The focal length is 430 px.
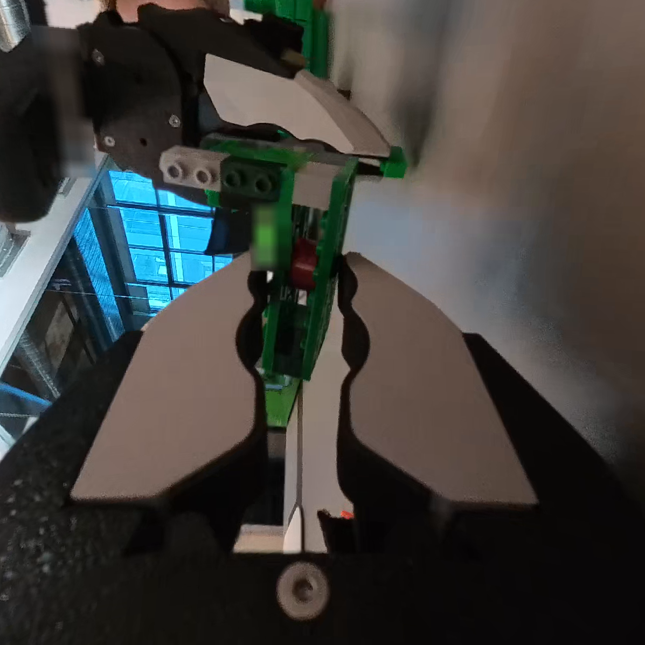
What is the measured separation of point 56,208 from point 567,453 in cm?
433.0

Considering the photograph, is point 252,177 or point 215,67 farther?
point 215,67

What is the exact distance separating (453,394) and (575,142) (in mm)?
70

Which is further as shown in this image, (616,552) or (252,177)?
(252,177)

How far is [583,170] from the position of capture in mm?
100

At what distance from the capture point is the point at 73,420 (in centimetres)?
7.3

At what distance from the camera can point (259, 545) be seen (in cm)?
368.9

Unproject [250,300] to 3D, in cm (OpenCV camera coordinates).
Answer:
(-1.8, -0.6, 10.3)

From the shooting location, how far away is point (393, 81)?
0.258 metres

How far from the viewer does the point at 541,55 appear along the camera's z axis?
0.384 ft

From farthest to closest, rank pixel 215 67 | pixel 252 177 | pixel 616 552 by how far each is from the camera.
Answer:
pixel 215 67 → pixel 252 177 → pixel 616 552

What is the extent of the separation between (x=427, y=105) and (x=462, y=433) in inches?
6.91

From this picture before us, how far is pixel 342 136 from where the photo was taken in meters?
0.191

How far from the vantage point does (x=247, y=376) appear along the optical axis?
3.29 inches

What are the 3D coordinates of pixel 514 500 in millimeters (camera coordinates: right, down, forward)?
(27, 25, 67)

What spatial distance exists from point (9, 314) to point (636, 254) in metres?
3.600

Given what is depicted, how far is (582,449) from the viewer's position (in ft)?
0.244

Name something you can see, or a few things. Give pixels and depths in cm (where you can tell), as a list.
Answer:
- grey table [593,163]: 9.8 cm
- small brick [395,163]: 20.3 cm
- green lego assembly [304,308]: 13.1 cm
- large green model [296,17]
